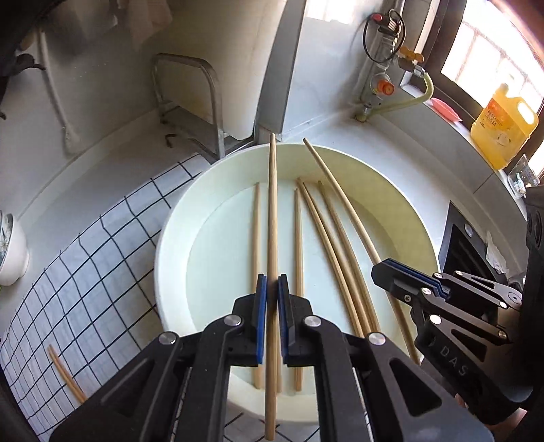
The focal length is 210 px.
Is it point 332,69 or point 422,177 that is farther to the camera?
point 422,177

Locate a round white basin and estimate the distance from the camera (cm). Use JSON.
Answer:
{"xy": [414, 224], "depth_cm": 21.7}

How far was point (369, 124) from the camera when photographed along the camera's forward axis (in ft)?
1.50

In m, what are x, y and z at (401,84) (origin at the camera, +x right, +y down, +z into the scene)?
(0.314, -0.350, 0.341)

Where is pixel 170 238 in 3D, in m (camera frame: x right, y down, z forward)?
(-0.091, 0.009, 0.173)

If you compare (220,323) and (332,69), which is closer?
(220,323)

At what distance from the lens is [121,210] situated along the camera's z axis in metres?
0.23

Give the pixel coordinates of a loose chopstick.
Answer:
(66, 374)

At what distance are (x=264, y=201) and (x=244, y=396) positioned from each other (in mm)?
215

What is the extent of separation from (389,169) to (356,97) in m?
0.21

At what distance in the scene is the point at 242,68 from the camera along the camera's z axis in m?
0.18

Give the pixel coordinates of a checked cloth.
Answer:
[78,272]

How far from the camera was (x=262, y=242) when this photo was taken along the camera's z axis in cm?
23.1

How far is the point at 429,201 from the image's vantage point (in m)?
0.35

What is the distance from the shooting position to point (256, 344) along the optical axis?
2.79 inches

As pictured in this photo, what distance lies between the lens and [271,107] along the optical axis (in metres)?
0.28

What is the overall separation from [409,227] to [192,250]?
265 millimetres

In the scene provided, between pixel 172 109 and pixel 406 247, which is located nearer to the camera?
pixel 406 247

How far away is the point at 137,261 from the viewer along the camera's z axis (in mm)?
226

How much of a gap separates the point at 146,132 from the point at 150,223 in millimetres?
245

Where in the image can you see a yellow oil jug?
[503, 129]
